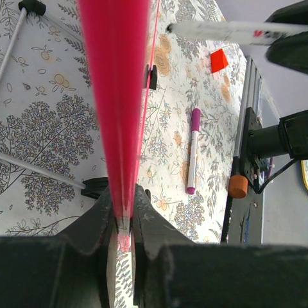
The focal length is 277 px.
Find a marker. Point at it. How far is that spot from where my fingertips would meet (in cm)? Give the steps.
Where the fingertips would meet: pixel (122, 192), depth ≈ 14.9 cm
Marker: pixel (233, 30), depth ≈ 12.7 cm
Ahead = object depth - fingertip depth = 12.7 - 14.9 = -2.2 cm
Right of the fingertips ≈ 5.2 cm
Down from the fingertips ≈ -7.8 cm
Distance = √(ahead² + right² + down²) = √((-2.2)² + 5.2² + (-7.8)²) = 9.6 cm
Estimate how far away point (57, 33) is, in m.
0.269
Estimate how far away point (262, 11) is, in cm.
66.7
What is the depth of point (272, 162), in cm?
67.3
